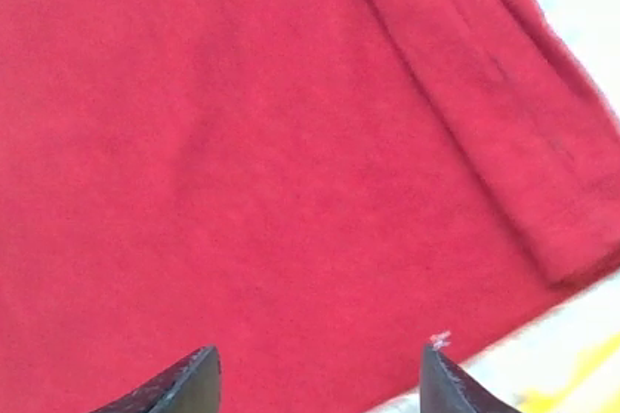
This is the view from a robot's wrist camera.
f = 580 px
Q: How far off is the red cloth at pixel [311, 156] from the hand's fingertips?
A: 13.9 cm
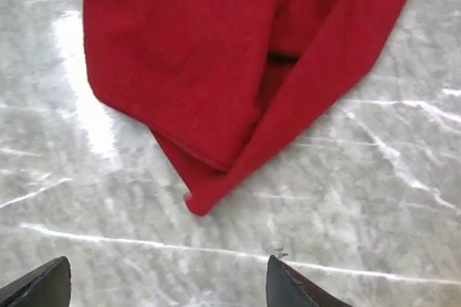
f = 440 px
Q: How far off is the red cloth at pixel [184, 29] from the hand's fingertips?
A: 15.7 cm
